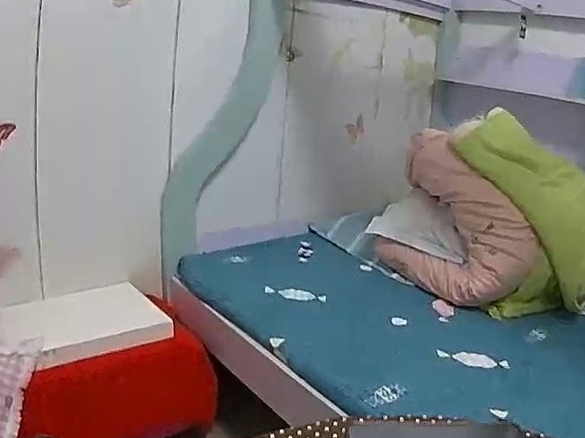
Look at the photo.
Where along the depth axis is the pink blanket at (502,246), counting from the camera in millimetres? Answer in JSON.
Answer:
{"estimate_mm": 1356}
